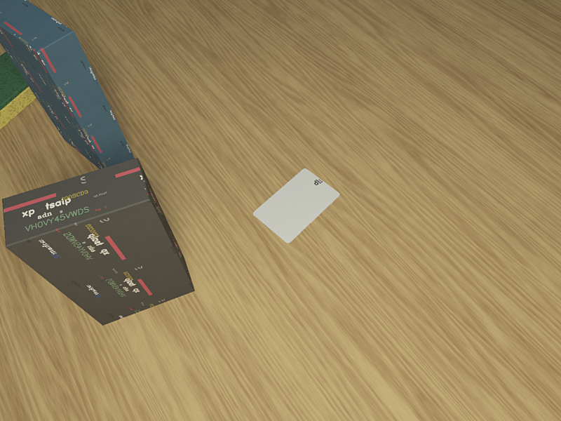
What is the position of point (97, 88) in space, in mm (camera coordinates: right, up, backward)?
(-174, 116, -406)

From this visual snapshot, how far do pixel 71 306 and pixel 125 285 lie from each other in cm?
9.6

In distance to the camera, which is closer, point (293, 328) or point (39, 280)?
point (293, 328)

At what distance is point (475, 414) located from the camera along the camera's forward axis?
35.9cm

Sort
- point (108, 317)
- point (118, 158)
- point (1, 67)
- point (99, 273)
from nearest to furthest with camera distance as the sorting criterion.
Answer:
point (99, 273) < point (108, 317) < point (118, 158) < point (1, 67)

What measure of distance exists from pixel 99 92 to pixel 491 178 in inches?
16.92

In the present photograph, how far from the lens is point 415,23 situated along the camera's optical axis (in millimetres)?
635

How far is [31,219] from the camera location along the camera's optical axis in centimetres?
26.9

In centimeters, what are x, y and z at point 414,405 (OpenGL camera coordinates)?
(11.4, -16.6, -36.3)

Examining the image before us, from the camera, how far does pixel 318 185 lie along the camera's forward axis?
1.580 ft

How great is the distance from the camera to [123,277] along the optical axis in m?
0.34

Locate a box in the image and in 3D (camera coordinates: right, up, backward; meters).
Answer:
(99, 241), at (-0.124, -0.021, -0.293)

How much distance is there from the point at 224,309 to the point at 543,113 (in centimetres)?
46.3

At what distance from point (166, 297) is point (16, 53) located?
26.2 cm

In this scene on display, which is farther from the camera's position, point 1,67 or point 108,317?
point 1,67

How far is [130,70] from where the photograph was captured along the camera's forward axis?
585mm

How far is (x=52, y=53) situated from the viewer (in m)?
0.35

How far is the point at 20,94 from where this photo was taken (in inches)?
21.05
